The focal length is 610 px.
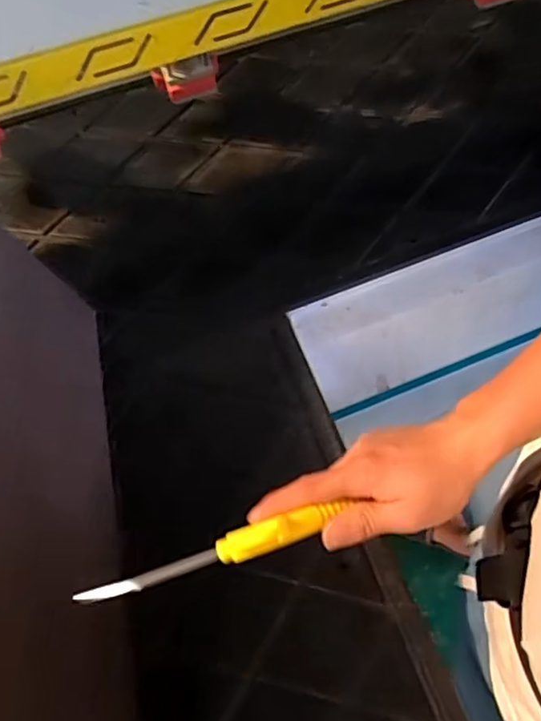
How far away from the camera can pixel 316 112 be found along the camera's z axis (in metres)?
0.87

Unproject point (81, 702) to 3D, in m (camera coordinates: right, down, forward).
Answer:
(-0.147, 0.277, 0.537)

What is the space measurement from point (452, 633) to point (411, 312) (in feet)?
3.00

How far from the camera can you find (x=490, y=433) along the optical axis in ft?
1.39

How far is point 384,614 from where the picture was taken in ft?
1.97

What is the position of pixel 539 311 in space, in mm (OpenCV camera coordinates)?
(404, -75, 845)

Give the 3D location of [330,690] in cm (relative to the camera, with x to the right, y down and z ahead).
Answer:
(6.3, 30.4, 57.9)

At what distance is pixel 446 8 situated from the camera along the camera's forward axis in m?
0.90

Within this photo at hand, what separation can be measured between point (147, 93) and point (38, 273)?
396 millimetres

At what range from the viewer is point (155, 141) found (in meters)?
0.89

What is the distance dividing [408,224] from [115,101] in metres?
0.46

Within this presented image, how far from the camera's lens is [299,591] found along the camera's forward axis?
2.040 ft

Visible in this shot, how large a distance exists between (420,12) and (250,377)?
0.65 meters

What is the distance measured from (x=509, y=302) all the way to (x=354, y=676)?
51.4 cm

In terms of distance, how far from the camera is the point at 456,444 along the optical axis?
16.79 inches

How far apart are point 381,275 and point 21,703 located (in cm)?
56.6

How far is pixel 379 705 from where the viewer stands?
570 mm

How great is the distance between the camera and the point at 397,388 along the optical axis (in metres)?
0.88
